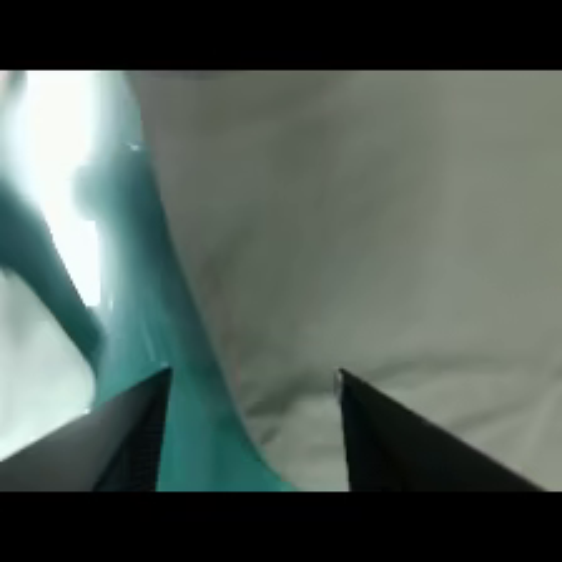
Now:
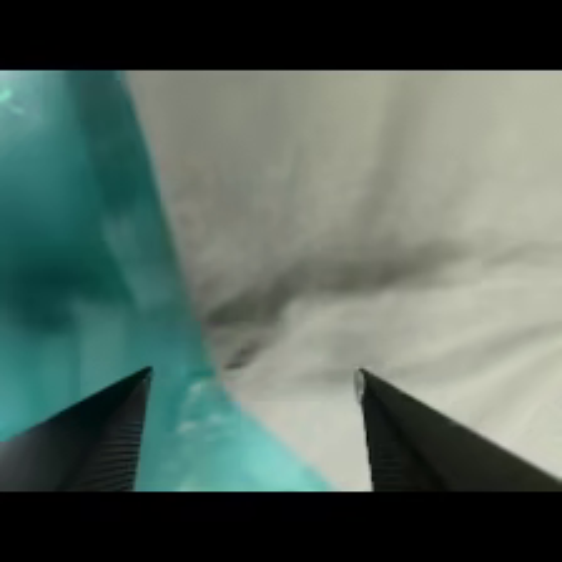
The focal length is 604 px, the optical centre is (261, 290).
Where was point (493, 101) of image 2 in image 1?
[404, 278]
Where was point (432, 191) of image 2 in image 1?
[377, 333]
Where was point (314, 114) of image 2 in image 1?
[292, 297]
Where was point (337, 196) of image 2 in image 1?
[314, 341]
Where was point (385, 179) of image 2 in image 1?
[343, 329]
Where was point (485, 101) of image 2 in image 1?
[399, 279]
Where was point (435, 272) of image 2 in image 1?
[391, 383]
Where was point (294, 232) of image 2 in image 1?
[290, 364]
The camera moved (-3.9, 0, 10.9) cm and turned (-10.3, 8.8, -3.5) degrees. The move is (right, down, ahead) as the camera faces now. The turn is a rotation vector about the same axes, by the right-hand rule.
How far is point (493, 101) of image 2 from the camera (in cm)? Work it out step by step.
In image 1: (404, 278)
Lens distortion: small
Without the rotation = (404, 278) rotated by (10.3, -8.8, 3.5) degrees = (314, 175)
Shift in x = 314 − 493 = -179 px
Pixels from centre = 314 − 261 = 53 px
Depth = (focal length × move right − pixels from centre × move ahead) ÷ shift = (604 × (-3.9) − 53 × 10.9) ÷ (-179) = (-2355.6 − 577.7) ÷ (-179) = -2933.3 ÷ (-179) = 16.4 cm
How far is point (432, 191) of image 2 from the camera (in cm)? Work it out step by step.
In image 1: (377, 333)
Lens distortion: small
Without the rotation = (377, 333) rotated by (10.3, -8.8, 3.5) degrees = (283, 228)
Shift in x = 283 − 432 = -149 px
Pixels from centre = 283 − 261 = 22 px
Depth = (focal length × move right − pixels from centre × move ahead) ÷ shift = (604 × (-3.9) − 22 × 10.9) ÷ (-149) = (-2355.6 − 239.8) ÷ (-149) = -2595.4 ÷ (-149) = 17.4 cm
